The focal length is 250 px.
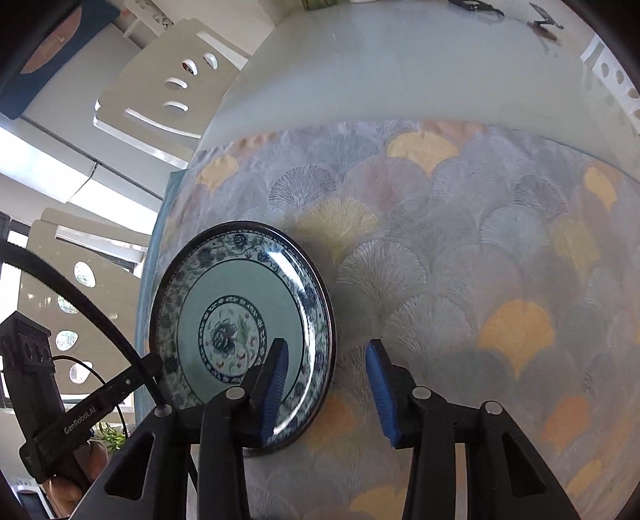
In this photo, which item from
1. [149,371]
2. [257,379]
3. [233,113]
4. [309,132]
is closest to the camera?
[257,379]

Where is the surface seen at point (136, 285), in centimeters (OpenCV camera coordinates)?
(-35.0, 0.4, 37.1)

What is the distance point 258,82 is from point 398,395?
1.326 ft

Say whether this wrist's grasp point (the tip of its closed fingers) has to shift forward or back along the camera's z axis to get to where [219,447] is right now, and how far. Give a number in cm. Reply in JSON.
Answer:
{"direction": "back", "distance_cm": 7.7}

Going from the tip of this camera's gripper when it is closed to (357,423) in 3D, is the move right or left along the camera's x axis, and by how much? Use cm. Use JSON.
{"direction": "right", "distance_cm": 2.1}

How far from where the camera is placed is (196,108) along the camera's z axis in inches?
13.21

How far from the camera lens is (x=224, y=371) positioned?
170 mm

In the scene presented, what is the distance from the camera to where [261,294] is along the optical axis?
17.1 cm

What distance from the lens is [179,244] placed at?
21.5cm

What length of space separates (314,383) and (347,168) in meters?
0.155

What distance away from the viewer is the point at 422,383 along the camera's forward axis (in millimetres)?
132

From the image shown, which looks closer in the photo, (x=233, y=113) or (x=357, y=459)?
(x=357, y=459)

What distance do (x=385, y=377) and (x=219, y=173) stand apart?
0.770ft

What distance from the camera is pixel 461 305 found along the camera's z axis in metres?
0.134

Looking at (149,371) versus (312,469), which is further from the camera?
(149,371)

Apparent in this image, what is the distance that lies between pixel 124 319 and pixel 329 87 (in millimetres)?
491

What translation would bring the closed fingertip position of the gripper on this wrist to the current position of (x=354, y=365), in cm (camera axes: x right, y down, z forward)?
(1.9, 1.4, 1.8)

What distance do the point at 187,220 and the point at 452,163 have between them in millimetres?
245

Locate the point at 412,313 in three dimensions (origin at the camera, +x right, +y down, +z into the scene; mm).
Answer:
(55, 18, 143)

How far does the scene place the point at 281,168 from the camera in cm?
19.4

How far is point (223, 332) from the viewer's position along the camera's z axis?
0.577ft

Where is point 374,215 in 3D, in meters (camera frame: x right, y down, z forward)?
(0.036, -0.046, 0.161)

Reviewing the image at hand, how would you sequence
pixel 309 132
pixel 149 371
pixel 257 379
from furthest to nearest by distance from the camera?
pixel 309 132 > pixel 149 371 > pixel 257 379

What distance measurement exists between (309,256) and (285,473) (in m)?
0.164

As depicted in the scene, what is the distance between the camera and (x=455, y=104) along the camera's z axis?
0.162 meters

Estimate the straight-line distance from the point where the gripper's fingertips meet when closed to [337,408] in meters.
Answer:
0.047

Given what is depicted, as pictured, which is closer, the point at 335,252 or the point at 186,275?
the point at 335,252
